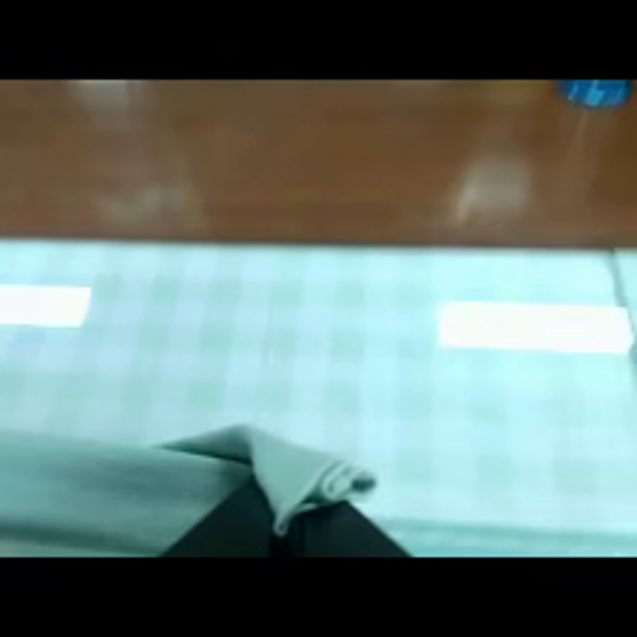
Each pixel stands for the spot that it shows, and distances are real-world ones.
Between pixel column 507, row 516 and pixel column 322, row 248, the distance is 40.9 centimetres.
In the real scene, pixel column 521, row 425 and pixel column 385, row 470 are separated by 15.7 centimetres, point to point.
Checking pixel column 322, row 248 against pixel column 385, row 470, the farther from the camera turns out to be pixel column 322, row 248.
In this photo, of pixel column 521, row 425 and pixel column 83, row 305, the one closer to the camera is pixel column 521, row 425.
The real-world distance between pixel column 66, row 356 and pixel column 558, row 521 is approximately 57.7 centimetres.
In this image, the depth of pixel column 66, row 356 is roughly 79.6 centimetres.
